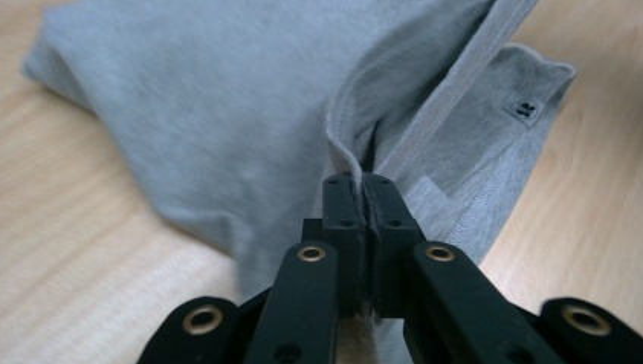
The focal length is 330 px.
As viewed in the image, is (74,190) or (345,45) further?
(345,45)

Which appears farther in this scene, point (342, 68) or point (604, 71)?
point (604, 71)

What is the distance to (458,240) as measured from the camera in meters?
0.151

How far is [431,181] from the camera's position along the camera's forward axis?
16.8cm

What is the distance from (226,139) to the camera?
15.3 centimetres

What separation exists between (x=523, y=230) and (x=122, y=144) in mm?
191

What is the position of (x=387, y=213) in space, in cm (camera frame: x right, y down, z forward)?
(1.7, 0.8, 8.4)

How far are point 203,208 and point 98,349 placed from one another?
0.061 metres

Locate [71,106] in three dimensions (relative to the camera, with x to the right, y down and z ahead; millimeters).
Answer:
(-129, -39, 170)

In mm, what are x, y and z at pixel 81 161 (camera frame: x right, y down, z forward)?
(-113, -10, 155)

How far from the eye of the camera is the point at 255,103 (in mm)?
164

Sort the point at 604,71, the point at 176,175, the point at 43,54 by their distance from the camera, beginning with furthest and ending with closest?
the point at 604,71 > the point at 43,54 > the point at 176,175

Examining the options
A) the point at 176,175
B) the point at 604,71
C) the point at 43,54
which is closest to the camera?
the point at 176,175

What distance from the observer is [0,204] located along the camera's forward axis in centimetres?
14.0

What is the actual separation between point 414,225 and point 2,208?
168 millimetres

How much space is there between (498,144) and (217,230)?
0.512 ft

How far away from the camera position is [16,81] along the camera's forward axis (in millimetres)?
174

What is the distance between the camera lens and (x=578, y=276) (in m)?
0.156

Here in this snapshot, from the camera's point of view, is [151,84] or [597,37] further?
[597,37]

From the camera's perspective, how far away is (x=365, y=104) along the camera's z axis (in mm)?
147

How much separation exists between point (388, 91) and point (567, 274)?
0.122m

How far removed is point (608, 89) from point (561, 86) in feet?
0.165

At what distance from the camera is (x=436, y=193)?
6.48 inches
